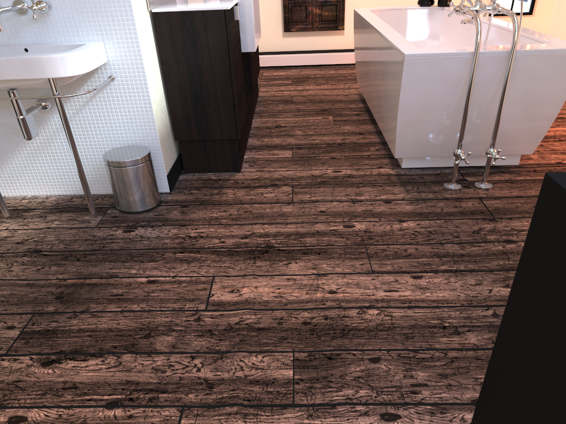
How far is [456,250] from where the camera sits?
6.49 feet

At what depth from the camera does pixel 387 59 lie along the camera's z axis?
2.62 m

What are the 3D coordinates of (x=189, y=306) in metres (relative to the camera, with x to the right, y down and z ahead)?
(-0.33, 0.26, 1.73)

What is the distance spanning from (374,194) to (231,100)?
88 cm

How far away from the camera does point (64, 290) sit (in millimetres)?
1835

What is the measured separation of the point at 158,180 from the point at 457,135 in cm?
156

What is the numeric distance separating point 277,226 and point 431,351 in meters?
0.94

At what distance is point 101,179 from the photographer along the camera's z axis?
99.9 inches

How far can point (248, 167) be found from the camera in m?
2.84

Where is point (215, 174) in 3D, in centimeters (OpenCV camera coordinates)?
(-38, -32, 276)

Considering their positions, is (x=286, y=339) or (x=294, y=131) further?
(x=294, y=131)

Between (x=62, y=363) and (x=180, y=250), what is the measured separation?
68 centimetres

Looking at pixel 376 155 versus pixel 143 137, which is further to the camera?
pixel 376 155

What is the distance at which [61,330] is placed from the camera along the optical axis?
1640 mm

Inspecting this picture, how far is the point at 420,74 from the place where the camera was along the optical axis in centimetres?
225

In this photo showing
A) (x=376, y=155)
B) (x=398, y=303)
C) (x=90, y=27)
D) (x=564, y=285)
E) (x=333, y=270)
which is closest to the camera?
(x=564, y=285)

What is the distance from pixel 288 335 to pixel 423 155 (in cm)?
147

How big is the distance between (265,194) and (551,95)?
1.45m

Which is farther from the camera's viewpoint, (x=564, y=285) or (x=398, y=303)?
(x=398, y=303)

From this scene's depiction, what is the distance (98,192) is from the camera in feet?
8.47

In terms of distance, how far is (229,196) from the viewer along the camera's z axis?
8.20ft

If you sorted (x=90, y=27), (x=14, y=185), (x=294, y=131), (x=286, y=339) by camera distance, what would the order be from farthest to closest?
(x=294, y=131), (x=14, y=185), (x=90, y=27), (x=286, y=339)

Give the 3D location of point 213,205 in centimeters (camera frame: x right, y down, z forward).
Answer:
(-34, -13, 242)
